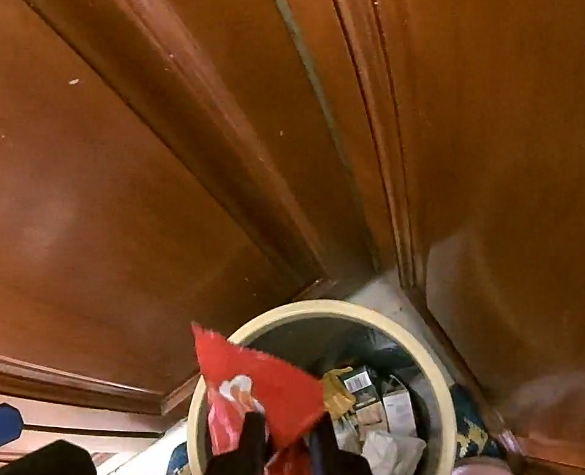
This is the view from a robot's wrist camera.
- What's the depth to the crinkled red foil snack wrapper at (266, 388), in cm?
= 11.8
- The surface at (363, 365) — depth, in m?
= 0.437
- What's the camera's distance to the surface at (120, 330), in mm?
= 298
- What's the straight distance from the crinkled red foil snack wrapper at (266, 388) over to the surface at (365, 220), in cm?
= 27.5
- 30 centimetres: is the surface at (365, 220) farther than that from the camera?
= Yep.
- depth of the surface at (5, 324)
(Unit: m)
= 0.210
